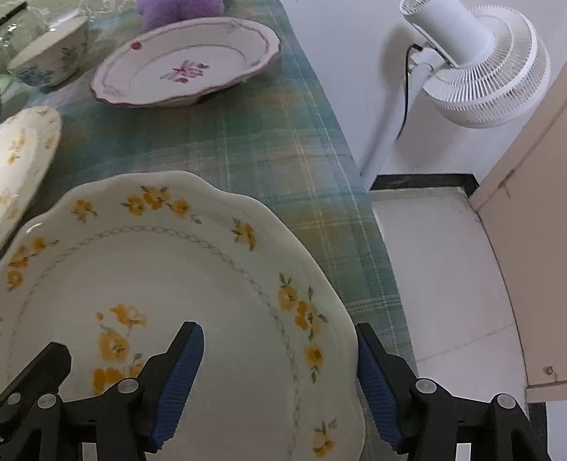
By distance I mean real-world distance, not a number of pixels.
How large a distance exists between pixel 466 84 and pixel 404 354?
46.8cm

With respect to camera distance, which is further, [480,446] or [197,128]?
[197,128]

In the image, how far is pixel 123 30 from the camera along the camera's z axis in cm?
33.8

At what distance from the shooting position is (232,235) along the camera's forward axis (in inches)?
5.37

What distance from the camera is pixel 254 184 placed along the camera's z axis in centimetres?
18.3

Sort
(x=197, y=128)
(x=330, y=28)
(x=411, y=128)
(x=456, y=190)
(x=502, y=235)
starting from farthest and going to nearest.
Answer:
(x=456, y=190) > (x=502, y=235) > (x=411, y=128) > (x=330, y=28) > (x=197, y=128)

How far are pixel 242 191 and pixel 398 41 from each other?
0.614 metres

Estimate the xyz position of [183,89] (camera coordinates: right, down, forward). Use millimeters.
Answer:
(-87, -126, 227)

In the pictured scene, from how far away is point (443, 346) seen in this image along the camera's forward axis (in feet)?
2.699

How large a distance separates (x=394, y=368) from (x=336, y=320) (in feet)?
0.102

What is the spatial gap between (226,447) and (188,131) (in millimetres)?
208

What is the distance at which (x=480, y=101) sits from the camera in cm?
35.3

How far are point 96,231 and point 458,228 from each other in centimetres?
120.8

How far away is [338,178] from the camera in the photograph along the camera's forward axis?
0.612 ft

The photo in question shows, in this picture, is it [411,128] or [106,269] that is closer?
[106,269]

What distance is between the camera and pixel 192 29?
0.261 m

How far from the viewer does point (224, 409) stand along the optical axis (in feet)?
0.371

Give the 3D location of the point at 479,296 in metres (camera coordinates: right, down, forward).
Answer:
(0.743, 0.233, 0.902)

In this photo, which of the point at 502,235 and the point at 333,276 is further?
the point at 502,235

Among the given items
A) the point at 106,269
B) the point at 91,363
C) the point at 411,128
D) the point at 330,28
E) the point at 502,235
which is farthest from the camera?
the point at 502,235

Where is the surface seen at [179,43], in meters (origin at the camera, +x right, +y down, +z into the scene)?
(-0.113, -0.211, 0.264)

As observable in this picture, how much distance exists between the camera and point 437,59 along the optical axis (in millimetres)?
404

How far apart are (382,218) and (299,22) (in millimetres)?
752
